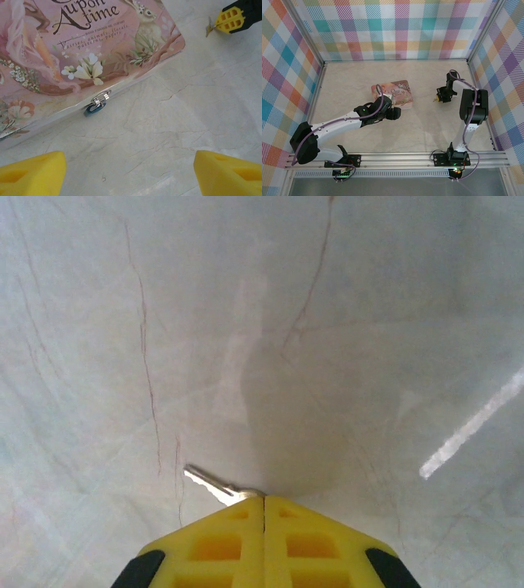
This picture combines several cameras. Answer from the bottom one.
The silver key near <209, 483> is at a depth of 9.9 cm.
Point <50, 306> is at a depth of 7.5 cm.
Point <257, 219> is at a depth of 5.2 cm.
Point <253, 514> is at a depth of 7.9 cm.
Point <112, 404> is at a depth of 9.0 cm.
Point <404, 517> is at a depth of 8.4 cm.
